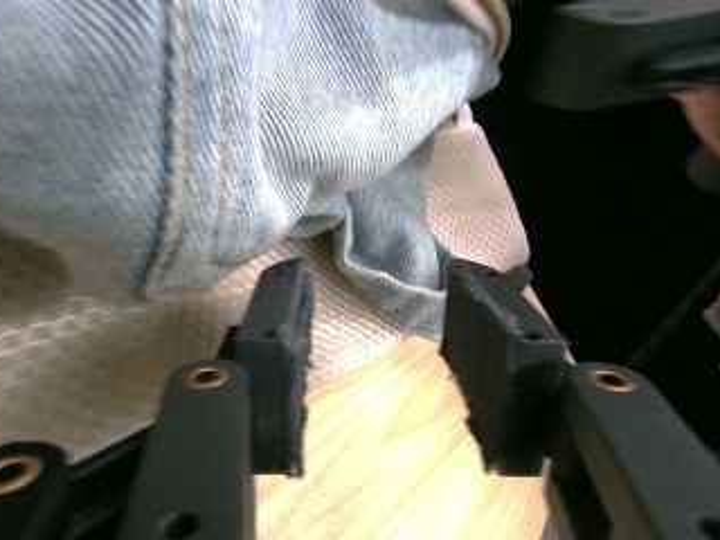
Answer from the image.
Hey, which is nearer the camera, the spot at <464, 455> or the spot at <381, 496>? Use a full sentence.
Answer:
Comparing how far the spot at <464, 455> and the spot at <381, 496> are from the camera, the nearer is the spot at <381, 496>.
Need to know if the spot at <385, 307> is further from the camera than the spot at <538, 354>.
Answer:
yes
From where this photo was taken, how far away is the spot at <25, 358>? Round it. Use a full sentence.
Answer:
From the viewpoint of this photo, the spot at <25, 358> is 8 centimeters away.
